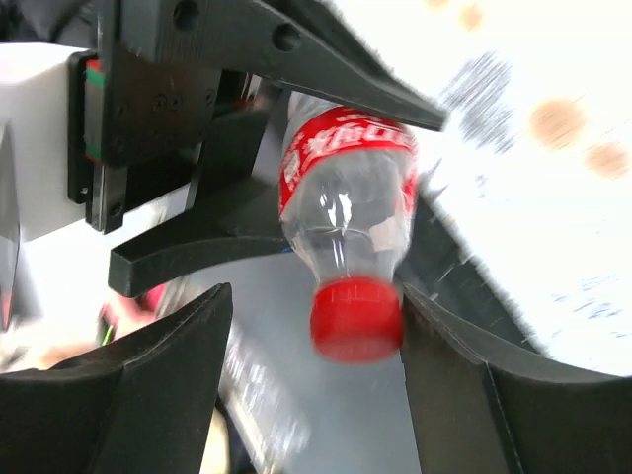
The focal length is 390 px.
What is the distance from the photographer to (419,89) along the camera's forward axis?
33.8 centimetres

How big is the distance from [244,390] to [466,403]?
0.61 m

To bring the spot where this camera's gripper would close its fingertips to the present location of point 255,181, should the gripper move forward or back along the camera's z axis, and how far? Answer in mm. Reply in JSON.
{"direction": "forward", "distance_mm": 59}

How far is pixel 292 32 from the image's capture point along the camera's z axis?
11.7cm

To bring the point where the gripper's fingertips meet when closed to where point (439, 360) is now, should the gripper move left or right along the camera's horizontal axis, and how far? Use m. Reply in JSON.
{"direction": "right", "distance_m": 0.031}

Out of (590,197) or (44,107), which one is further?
(590,197)

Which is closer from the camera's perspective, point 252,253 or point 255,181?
point 252,253

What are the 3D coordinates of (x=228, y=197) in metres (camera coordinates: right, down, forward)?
(-0.042, -0.021, 0.187)

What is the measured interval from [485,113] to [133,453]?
12.48 inches

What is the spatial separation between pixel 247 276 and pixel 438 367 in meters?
0.52

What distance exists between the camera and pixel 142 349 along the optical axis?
83 mm

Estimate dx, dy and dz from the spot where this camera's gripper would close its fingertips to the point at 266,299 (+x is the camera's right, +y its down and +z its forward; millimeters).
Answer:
(-72, 66, 421)

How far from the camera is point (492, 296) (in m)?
0.33

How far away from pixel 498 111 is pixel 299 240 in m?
0.23

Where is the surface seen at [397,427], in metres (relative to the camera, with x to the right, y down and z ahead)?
(0.091, 0.208, 0.432)

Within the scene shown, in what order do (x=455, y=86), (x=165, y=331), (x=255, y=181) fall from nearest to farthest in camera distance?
(x=165, y=331), (x=255, y=181), (x=455, y=86)

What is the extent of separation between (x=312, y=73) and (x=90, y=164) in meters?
0.08

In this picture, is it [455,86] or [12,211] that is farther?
[455,86]

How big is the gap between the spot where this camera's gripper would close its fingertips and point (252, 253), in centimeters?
4.2

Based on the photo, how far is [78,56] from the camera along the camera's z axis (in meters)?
0.11

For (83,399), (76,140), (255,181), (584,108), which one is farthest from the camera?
(584,108)

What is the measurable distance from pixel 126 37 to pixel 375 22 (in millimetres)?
318

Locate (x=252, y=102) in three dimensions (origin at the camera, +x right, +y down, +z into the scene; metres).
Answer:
(-0.029, -0.064, 0.178)

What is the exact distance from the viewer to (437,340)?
3.73 inches

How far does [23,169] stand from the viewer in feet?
0.36

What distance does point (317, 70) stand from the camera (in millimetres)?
127

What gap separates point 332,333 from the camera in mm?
122
